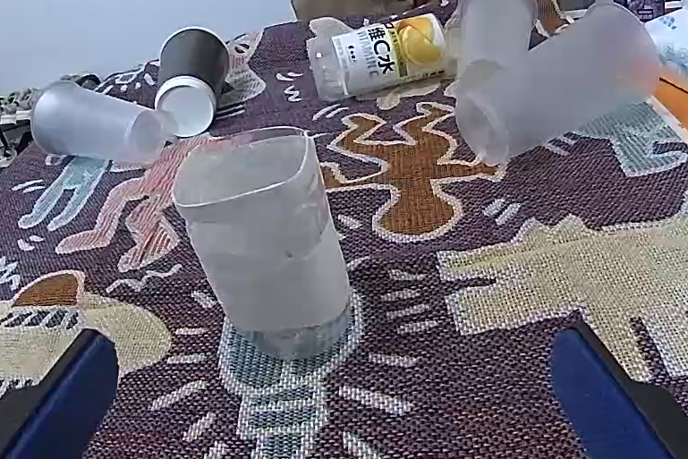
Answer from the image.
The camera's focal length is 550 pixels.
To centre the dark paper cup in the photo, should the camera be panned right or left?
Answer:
Left.
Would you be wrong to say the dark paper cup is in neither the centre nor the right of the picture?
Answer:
No.
